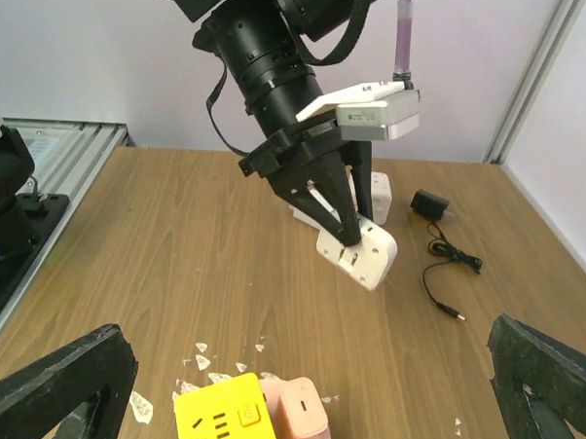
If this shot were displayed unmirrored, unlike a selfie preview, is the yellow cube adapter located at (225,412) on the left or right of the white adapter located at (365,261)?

Left

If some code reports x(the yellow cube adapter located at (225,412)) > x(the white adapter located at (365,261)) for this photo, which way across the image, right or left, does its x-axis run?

Left

